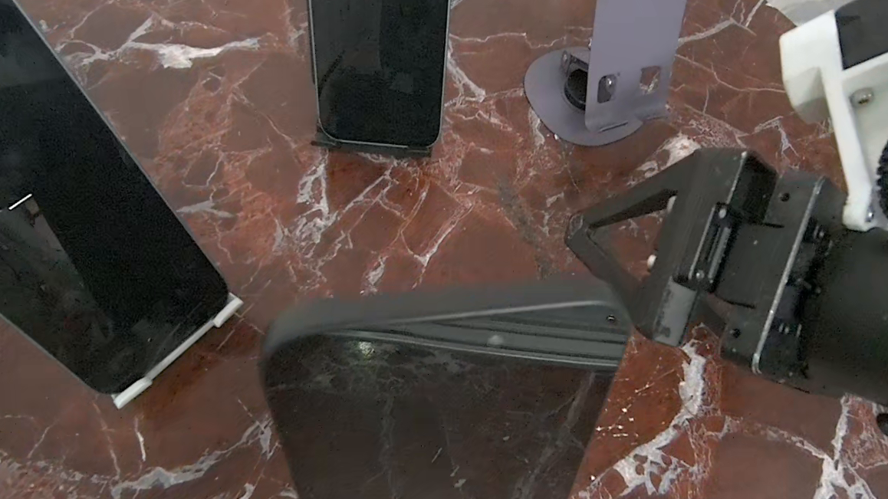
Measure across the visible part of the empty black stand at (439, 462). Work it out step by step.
True size ≈ 7.0 cm
Opposite edges: (292, 479), (588, 446)
Size in pixels = √((588 − 292)² + (479 − 446)²) = 298 px
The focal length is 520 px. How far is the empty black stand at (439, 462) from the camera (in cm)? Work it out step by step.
Distance = focal length × true size / size in pixels = 520 × 7.0 / 298 = 12.2 cm
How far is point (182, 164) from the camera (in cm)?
31.0
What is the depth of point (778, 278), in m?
0.17
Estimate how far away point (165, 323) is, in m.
0.24
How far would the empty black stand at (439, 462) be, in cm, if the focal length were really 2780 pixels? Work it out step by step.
Distance = focal length × true size / size in pixels = 2780 × 7.0 / 298 = 65.3 cm
